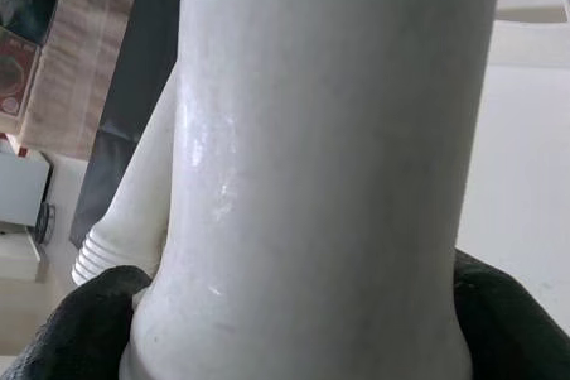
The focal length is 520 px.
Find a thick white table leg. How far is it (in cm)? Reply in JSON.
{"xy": [294, 374], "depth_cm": 5.6}
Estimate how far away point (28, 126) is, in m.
1.21
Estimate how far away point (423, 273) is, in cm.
5.9
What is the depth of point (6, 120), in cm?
123.6
